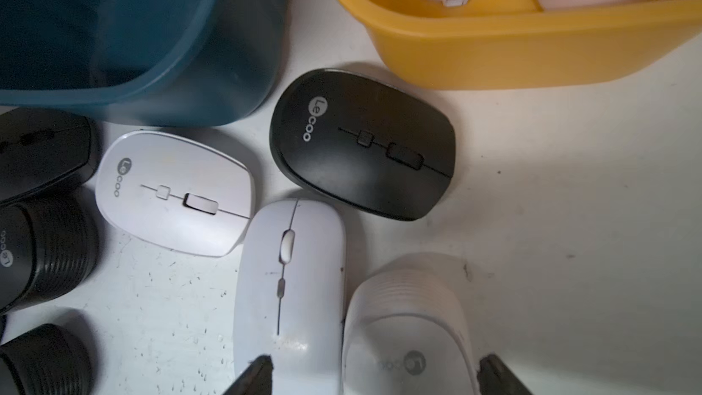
If a robot misplaced the ribbed white mouse located at x=408, y=353 onto the long white mouse located at x=289, y=300's location, which direction in the image fixes it, right or left?
Answer:
right
To place a caption next to the long white mouse located at x=289, y=300 outside the gap between the long white mouse located at x=289, y=300 and the gripper, should it sit to the right or left of the long white mouse located at x=289, y=300?
Answer:
left
